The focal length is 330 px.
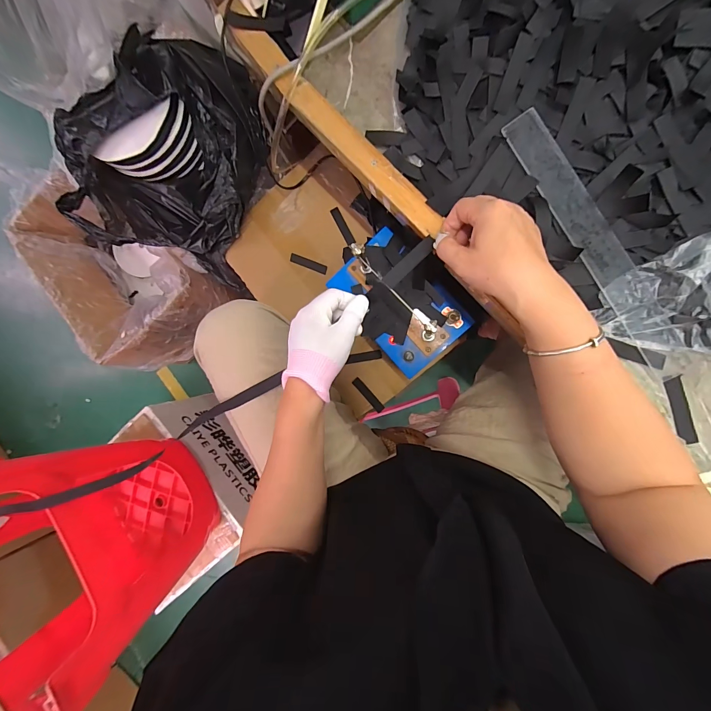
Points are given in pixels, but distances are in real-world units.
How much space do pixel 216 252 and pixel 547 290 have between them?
567 mm

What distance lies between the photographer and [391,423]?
1.023 meters

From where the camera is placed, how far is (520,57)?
33.2 cm

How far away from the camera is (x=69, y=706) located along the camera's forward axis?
373 millimetres

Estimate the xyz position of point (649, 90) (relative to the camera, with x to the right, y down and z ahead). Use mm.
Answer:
(283, -256, 317)

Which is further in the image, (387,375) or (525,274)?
(387,375)

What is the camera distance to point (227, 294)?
0.966 m

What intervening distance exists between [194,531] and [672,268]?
881 mm

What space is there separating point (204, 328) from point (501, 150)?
0.414m

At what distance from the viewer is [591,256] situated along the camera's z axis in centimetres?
33.6

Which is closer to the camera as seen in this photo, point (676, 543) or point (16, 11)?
point (676, 543)

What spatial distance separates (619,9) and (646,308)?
0.293 metres

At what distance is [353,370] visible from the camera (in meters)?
0.571

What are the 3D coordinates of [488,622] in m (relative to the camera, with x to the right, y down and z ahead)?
(0.075, 0.151, 0.186)

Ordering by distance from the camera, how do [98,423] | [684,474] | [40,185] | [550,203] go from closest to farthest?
[684,474], [550,203], [40,185], [98,423]

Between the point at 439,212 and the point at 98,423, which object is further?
the point at 98,423

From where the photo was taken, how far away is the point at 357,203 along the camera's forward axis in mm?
565

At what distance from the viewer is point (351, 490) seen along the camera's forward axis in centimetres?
39.2

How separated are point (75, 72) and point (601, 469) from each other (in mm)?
697

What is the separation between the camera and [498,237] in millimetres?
271

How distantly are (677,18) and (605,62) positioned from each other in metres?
0.073

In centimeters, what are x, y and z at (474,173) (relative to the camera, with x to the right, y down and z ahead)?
(12.8, -19.6, 35.4)

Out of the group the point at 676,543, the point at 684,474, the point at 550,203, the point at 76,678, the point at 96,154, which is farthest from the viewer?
the point at 96,154
